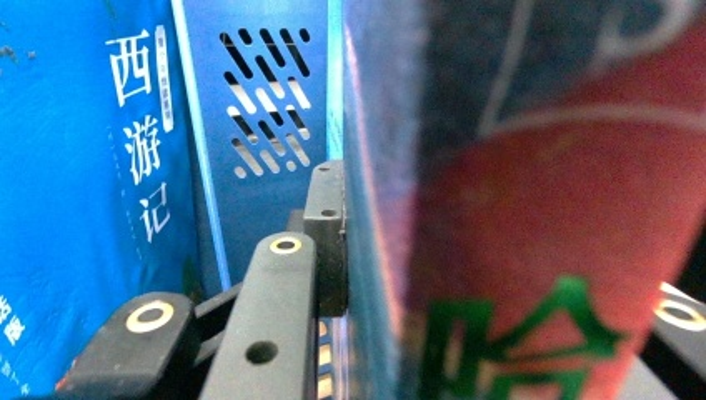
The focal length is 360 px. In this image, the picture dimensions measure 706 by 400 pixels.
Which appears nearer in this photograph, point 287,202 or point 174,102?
point 174,102

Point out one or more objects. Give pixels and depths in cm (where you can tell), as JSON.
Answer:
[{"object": "blue book", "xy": [82, 182], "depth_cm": 11.2}, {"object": "red cover", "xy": [540, 207]}]

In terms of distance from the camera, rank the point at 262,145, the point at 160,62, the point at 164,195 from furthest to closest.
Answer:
the point at 262,145, the point at 164,195, the point at 160,62

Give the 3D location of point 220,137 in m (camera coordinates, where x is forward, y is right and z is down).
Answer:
(0.207, -0.075, -0.036)

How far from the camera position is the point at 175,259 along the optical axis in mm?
197

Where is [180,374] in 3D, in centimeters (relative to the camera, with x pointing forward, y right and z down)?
(5.8, -2.7, 2.8)

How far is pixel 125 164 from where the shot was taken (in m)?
0.139

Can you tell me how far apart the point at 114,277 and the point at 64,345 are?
3.5 centimetres

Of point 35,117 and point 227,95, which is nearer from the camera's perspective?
point 35,117

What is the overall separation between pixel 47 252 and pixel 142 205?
61 millimetres

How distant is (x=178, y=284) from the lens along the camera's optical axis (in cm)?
20.2

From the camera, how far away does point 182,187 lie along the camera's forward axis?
19.4 centimetres

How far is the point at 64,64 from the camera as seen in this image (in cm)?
10.2

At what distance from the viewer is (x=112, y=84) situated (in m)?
0.125

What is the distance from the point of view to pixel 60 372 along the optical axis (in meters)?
0.098

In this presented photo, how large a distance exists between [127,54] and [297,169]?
0.396 ft

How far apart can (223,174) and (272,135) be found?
0.123 ft

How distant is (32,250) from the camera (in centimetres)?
9.0
